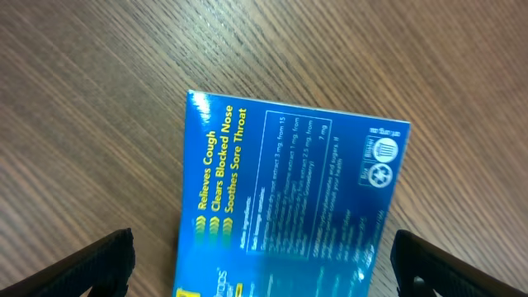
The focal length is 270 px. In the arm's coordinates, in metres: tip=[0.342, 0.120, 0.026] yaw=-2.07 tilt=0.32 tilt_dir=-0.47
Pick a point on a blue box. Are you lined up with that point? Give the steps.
Blue box: at (289, 198)
Spot straight below the gripper: (262, 238)
Offset right in the image ≈ 0.009 m
Offset up in the image ≈ 0.016 m
Image right, in the arm's axes = (cos(yaw), sin(yaw)) = (cos(-2.07), sin(-2.07)) = (-0.479, -0.878)
Image up, in the arm's axes = (-sin(yaw), cos(yaw)) = (0.878, -0.479)
Move = offset right × image right + offset up × image up = 0.009 × (-0.479, -0.878) + 0.016 × (0.878, -0.479) = (0.010, -0.016) m
New position = tip + move = (0.342, 0.120) + (0.010, -0.016) = (0.352, 0.104) m
Length of the move = √(0.010² + (-0.016)²) = 0.019 m
Lined up (within 0.02 m)? 0.019 < 0.02, so yes
